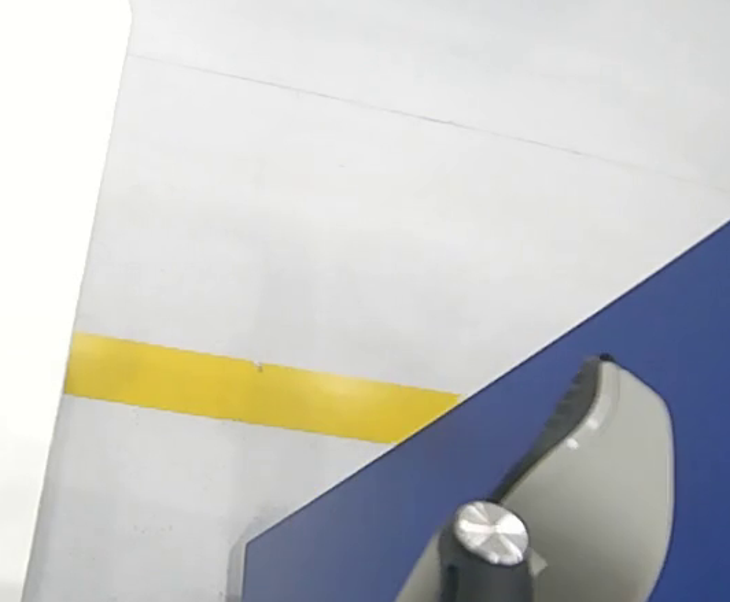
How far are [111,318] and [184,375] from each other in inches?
5.46

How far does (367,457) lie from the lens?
1.002 metres

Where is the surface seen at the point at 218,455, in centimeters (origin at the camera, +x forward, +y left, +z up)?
(89.8, 20.3, -21.5)

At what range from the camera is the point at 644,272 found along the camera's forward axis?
1468mm

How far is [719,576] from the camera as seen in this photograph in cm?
23.1

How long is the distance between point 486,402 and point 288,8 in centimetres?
128.9

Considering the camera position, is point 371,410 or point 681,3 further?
point 681,3

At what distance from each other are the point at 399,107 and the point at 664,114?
722 millimetres

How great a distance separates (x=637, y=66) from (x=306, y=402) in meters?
1.347

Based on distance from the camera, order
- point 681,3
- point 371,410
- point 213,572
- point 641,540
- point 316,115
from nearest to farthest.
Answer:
point 641,540
point 213,572
point 371,410
point 316,115
point 681,3

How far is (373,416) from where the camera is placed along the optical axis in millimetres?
1040

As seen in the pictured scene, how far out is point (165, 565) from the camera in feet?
2.599

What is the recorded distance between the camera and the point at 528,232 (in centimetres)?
138.8

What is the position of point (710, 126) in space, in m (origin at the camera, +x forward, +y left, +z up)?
(1.842, -0.797, 0.413)

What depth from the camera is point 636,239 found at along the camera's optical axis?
150.5 cm

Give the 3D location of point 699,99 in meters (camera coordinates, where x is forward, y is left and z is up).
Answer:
(1.890, -0.793, 0.492)

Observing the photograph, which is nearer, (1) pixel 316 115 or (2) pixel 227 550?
(2) pixel 227 550

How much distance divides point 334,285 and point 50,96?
0.859m

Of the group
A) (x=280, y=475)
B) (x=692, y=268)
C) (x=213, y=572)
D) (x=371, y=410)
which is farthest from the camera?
(x=371, y=410)

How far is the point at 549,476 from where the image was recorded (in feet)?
0.305

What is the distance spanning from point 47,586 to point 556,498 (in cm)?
81.0

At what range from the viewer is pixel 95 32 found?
0.314m

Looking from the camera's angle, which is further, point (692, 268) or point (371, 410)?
point (371, 410)
